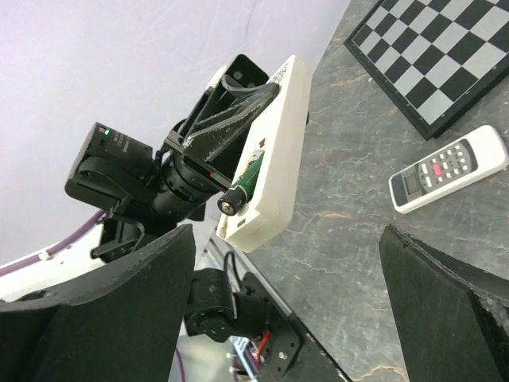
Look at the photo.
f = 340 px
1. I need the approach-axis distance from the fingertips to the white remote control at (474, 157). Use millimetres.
176 millimetres
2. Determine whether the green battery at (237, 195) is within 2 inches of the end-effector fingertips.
yes
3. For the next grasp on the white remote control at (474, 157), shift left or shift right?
right
